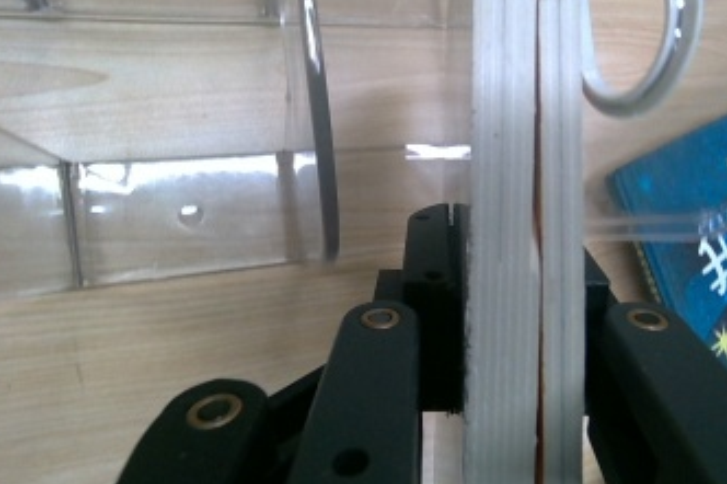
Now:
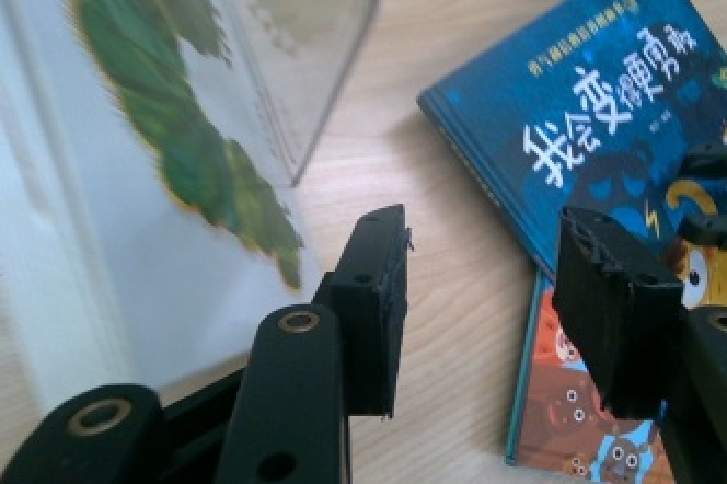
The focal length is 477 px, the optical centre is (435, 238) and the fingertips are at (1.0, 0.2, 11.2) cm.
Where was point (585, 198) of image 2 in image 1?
out of view
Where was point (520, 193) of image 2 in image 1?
[682, 294]
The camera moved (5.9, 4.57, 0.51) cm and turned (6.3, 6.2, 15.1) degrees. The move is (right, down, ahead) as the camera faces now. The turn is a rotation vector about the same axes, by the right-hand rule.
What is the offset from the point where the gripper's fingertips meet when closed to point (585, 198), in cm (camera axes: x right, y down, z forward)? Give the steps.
Same point in image 1: out of view, so can't triangulate
Depth ≈ 24.7 cm
Right of the camera = (x - centre x) × depth / focal length = (585 - 435) × 24.7 / 477 = 7.8 cm
Down from the camera = (y - centre y) × depth / focal length = (198 - 238) × 24.7 / 477 = -2.1 cm
Offset = (right, down, depth) - fingertips = (7.8, -2.1, 24.7) - (1.0, 0.2, 11.2) = (6.8, -2.3, 13.5) cm
Between the fingers? no
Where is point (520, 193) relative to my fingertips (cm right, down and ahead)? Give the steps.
Same point in image 1: (682, 294)
Lens distortion: small
Corrected for the turn = (682, 294) rotated by (-6.3, -6.2, -15.1) degrees = (635, 286)
Parallax in x = 635 - 520 = 115 px
Pixels from centre = 635 - 435 = 200 px
Depth = (focal length × move right - pixels from centre × move ahead) / parallax = (477 × 5.9 - 200 × 0.51) / 115 = (2814.3 - 102) / 115 = 2712.3 / 115 = 23.6 cm
Right of the camera = (x - centre x) × depth / focal length = (520 - 435) × 23.6 / 477 = 4.2 cm
Down from the camera = (y - centre y) × depth / focal length = (193 - 238) × 23.6 / 477 = -2.2 cm
Offset = (right, down, depth) - fingertips = (4.2, -2.2, 23.6) - (1.0, 0.2, 11.2) = (3.2, -2.4, 12.4) cm
Between the fingers? no
